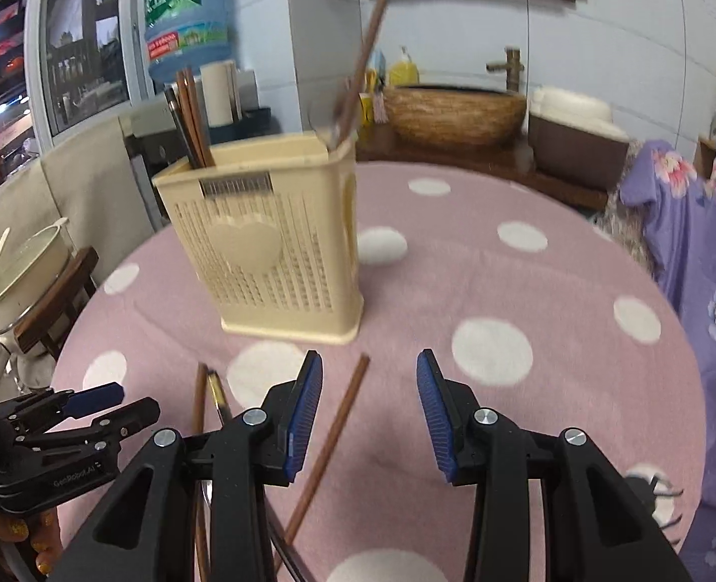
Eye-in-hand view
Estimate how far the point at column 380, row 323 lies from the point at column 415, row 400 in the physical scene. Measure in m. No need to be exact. 0.08 m
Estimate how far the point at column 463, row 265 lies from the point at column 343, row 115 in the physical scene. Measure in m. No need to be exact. 0.21 m
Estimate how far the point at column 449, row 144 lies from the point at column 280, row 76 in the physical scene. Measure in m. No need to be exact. 0.51 m
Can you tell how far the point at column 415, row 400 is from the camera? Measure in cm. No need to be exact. 21 cm
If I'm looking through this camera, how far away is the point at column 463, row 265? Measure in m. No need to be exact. 0.32 m
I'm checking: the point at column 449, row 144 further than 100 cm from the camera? no
